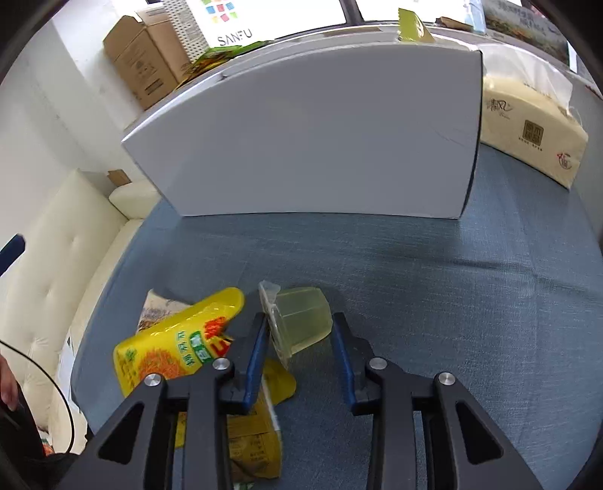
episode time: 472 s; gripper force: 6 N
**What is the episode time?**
472 s

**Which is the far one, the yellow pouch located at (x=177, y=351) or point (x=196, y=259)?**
point (x=196, y=259)

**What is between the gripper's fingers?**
A small, translucent jelly-like cup is between the gripper's fingertips.

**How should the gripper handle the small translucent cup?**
Grip it gently by its sides, because squeezing too hard could crush it or burst its lid.

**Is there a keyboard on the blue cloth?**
No, there isn't.

